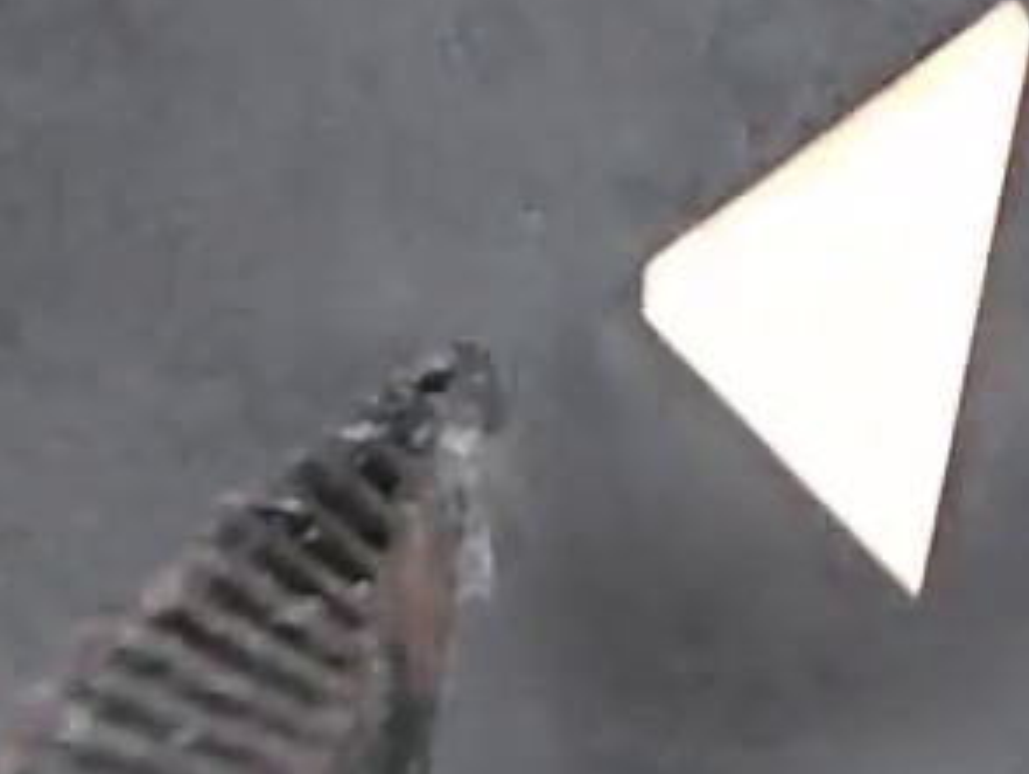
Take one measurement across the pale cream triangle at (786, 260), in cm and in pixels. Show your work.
Physical span: about 2.7 cm
Edge pixels: (678, 237), (980, 301)
Span in the image = sqrt((980 - 678)^2 + (301 - 237)^2) = 309 px
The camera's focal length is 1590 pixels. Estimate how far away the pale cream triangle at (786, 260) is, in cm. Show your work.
Depth = focal length * physical span / span in the image = 1590 * 2.7 / 309 = 13.9 cm
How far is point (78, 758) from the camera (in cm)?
8.6
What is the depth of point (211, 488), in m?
0.149
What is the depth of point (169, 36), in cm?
12.6
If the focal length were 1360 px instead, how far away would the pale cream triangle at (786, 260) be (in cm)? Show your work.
Depth = focal length * physical span / span in the image = 1360 * 2.7 / 309 = 11.9 cm
